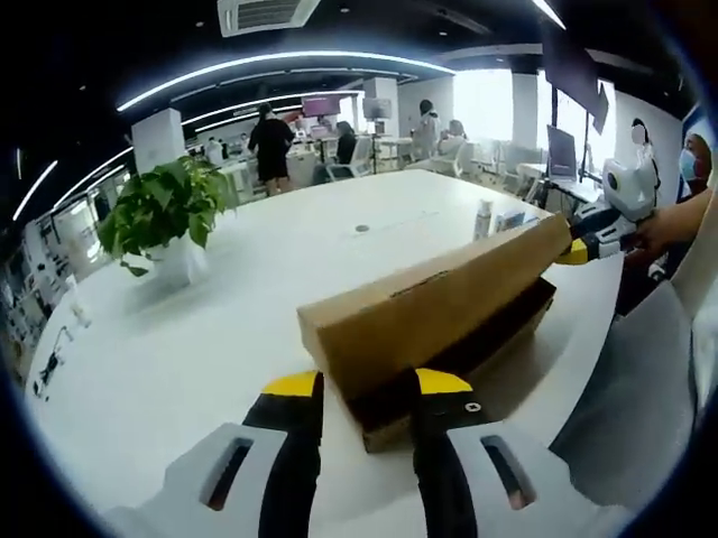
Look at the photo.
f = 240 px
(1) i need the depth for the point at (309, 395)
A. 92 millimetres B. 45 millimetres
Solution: A
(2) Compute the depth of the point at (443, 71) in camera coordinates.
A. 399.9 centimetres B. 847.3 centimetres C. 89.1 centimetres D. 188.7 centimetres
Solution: A
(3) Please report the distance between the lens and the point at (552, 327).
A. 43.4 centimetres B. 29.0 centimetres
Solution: B
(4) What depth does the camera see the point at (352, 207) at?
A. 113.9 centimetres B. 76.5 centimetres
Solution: B
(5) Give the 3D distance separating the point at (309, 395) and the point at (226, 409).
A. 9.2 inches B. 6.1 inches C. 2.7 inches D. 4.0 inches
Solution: A
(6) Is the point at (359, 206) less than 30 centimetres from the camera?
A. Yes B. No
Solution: B
